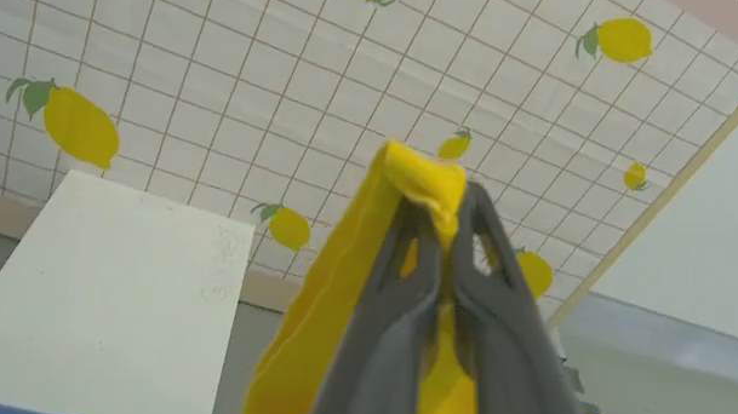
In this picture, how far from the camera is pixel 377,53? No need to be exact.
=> Its depth is about 60 cm.
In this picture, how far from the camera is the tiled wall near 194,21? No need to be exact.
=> Its depth is about 58 cm.
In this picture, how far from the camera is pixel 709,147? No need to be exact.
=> Its depth is about 69 cm.
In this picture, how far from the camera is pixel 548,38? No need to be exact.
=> Its depth is about 60 cm.
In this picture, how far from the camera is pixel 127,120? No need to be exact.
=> Its depth is about 65 cm.
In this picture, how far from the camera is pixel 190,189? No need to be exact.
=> Its depth is about 71 cm.
